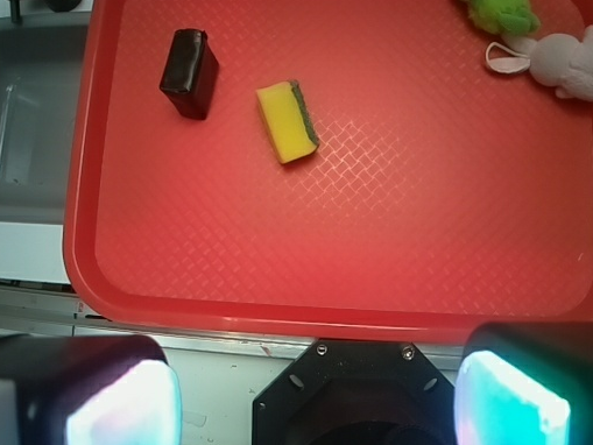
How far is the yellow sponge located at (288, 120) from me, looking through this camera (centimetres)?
27.0 cm.
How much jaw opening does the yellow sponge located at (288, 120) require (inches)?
1.2 in.
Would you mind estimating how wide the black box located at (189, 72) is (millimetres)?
41 mm.
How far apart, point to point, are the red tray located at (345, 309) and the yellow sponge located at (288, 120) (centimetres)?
14.2 cm.
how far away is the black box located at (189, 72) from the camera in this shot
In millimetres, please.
266 mm.
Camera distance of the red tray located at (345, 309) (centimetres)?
28.2 cm.
